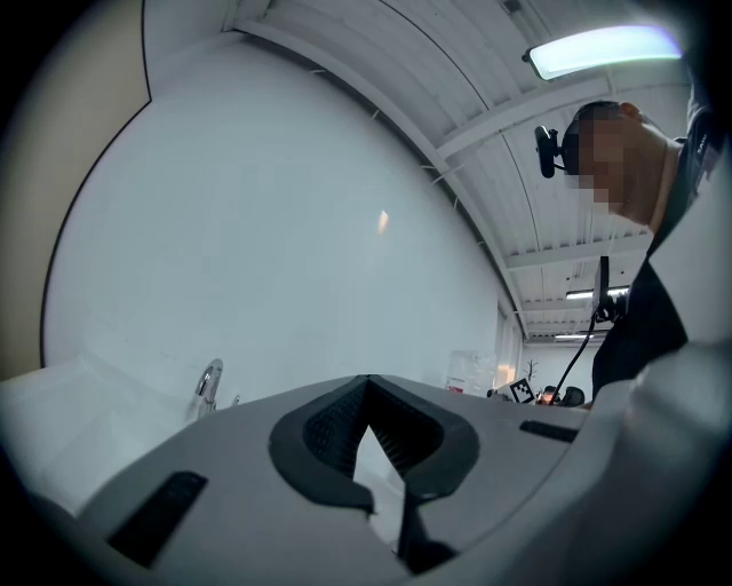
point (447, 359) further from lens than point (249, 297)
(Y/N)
Y
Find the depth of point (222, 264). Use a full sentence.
The distance from the camera to point (222, 264) comes out to 47.8 cm.
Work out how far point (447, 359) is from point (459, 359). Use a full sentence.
Going straight from point (447, 359) to point (459, 359) covers 46.2 cm.
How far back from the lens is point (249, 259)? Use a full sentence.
The camera depth at point (249, 259) is 53.6 cm.
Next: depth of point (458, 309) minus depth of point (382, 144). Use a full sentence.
Seen from the camera, point (458, 309) lies further off than point (382, 144) by about 35.2 cm.
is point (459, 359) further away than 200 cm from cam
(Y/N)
N
